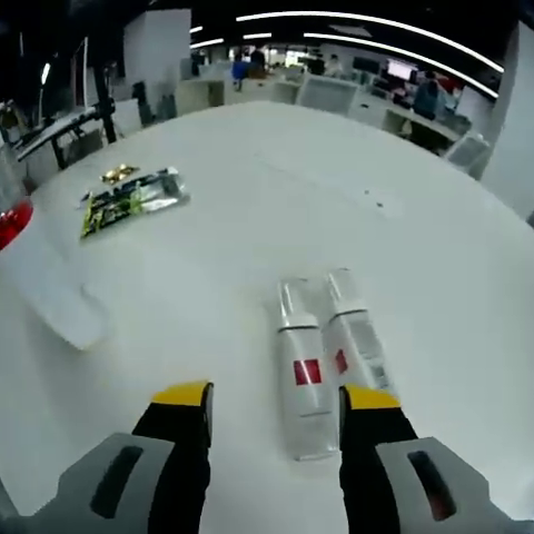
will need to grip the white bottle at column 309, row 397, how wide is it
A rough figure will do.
0.03 m.
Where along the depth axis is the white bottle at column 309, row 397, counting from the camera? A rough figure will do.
0.12 m.
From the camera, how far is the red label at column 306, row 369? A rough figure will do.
0.13 m.
